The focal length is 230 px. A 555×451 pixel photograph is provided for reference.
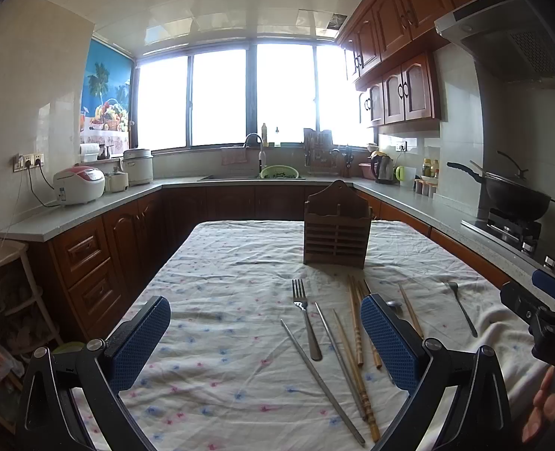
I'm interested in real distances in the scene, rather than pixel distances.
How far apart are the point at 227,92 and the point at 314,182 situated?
1.406 m

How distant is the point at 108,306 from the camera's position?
3.005 ft

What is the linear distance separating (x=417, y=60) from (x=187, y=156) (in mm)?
2105

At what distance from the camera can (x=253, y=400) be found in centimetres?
19.6

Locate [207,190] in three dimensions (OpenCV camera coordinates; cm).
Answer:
(-50.2, -25.7, 160.3)

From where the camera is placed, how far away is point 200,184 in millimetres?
1588

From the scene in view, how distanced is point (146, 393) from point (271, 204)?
1.516 m

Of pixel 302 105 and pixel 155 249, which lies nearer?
pixel 155 249

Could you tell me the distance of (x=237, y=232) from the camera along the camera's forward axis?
2.335 feet

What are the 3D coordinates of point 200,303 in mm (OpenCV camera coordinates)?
(-132, 133, 365)

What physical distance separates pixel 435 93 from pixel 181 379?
1501 millimetres

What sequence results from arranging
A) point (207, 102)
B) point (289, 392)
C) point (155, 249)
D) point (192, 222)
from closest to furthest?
point (289, 392) → point (155, 249) → point (192, 222) → point (207, 102)

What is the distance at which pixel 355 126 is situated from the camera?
2136mm

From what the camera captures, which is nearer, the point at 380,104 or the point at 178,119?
the point at 380,104

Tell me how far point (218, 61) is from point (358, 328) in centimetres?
264.2

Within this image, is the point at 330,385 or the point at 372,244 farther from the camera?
the point at 372,244

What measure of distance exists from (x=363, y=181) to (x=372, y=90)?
0.844 metres

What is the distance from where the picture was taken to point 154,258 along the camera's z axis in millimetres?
1480

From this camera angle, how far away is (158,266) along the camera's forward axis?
1545 millimetres

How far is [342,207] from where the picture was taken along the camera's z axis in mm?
497

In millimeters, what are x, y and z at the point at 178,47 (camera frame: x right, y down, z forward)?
(-1057, -1985, 1807)

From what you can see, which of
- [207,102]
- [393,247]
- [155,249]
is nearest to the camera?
[393,247]

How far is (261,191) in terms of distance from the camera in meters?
1.621
